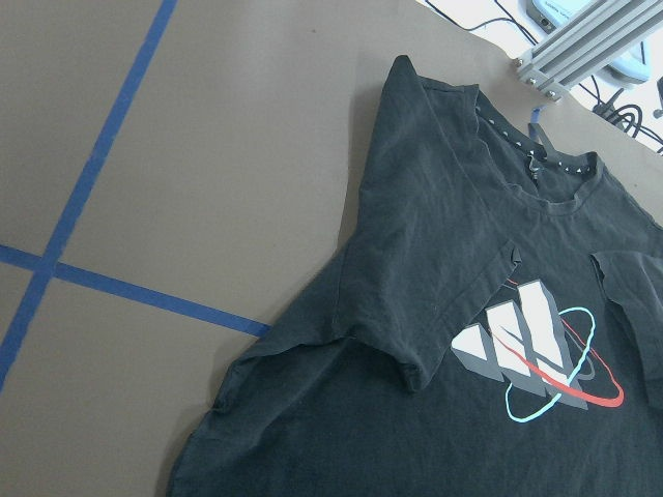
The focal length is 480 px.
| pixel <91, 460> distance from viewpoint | 274mm |
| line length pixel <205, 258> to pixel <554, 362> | 340mm |
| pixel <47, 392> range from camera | 274mm |
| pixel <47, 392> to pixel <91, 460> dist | 46mm |
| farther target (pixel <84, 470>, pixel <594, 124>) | pixel <594, 124> |
